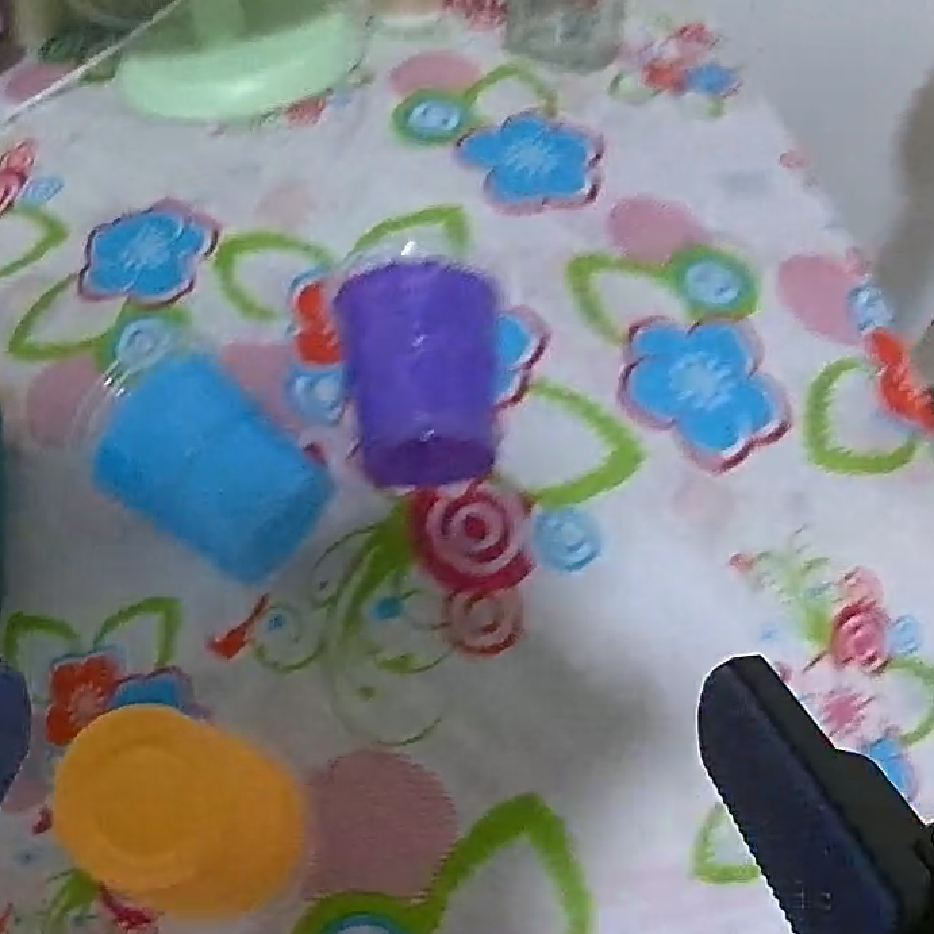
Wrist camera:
Prompt: If someone who confuses left with right were asked to point at the object on the right here, which would they point at, the purple cup at pixel 422,371 or the blue cup at pixel 206,468?
Response: The blue cup

Prompt: If this image were mirrored top-to-bottom, would the blue cup at pixel 206,468 then be to the left or right of the purple cup at pixel 422,371?
Response: Left

